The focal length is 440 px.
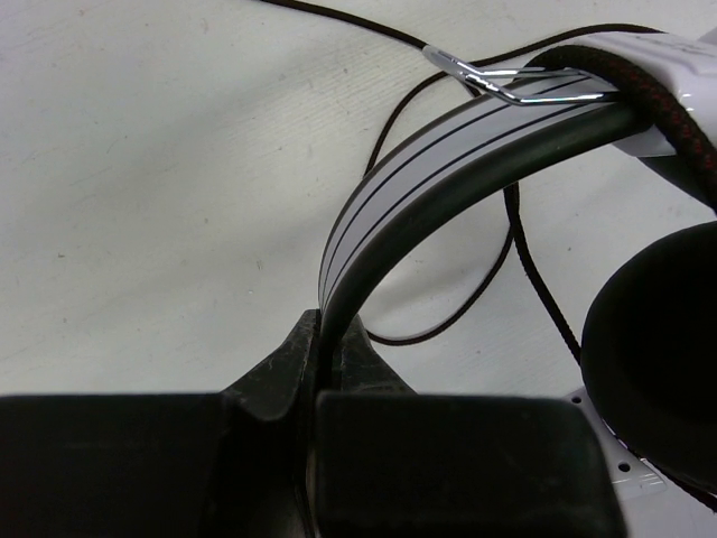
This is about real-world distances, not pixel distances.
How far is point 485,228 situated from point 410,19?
148 millimetres

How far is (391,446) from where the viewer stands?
32 millimetres

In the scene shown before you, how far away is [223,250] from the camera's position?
0.965ft

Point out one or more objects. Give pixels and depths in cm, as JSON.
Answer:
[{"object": "black padded earcup", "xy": [661, 359], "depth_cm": 15.6}]

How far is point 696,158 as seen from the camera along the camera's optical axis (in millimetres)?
75

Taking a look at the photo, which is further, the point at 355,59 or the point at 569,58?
the point at 355,59

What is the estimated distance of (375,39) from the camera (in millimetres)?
280

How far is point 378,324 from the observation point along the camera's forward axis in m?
0.321

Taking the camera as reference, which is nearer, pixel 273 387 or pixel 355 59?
pixel 273 387

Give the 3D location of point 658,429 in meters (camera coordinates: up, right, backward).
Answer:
(-0.054, 0.107, -0.151)

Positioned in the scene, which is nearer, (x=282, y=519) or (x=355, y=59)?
(x=282, y=519)

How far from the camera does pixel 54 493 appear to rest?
30mm

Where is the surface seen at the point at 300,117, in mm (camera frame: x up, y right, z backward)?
(101, -32, -284)

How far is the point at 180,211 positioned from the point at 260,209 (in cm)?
5.1

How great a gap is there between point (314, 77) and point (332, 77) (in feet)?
0.038

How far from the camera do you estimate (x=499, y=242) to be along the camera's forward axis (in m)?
0.321

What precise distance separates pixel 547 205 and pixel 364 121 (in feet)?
0.483

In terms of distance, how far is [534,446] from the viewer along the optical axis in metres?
0.032
